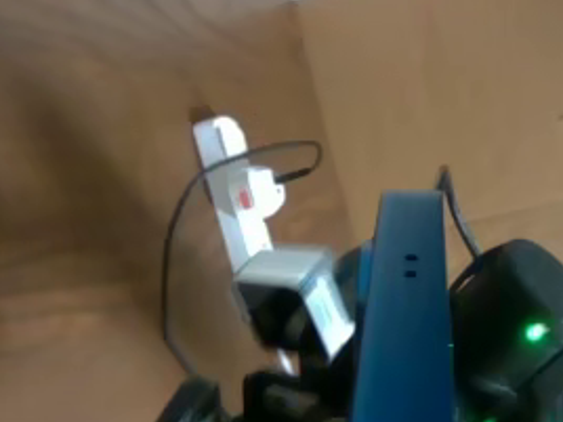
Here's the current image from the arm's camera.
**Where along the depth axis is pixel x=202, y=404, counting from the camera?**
30.2 cm

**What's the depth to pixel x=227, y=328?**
67.5 cm

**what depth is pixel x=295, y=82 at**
103.8 cm

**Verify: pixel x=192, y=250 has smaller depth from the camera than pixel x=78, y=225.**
no

